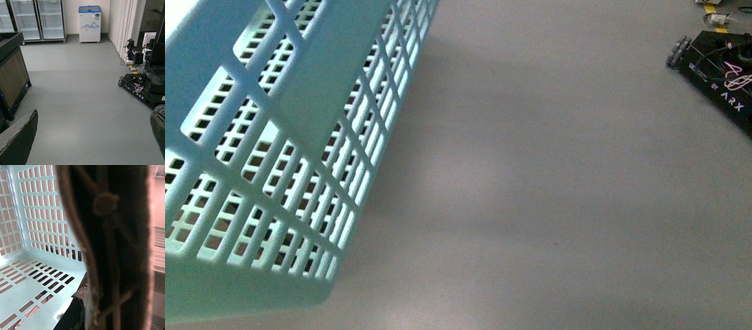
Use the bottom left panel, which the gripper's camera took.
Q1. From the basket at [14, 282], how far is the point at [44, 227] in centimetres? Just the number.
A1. 12.8

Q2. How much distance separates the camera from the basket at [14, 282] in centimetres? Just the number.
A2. 25.6

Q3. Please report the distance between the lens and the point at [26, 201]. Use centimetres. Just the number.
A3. 28.1

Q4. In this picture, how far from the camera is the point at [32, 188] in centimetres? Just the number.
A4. 27.3

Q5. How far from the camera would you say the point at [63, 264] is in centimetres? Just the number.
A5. 29.3

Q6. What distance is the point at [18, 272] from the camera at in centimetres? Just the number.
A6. 28.2

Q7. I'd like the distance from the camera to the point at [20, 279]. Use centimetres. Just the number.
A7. 26.3

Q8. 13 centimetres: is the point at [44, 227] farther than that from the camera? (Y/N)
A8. Y

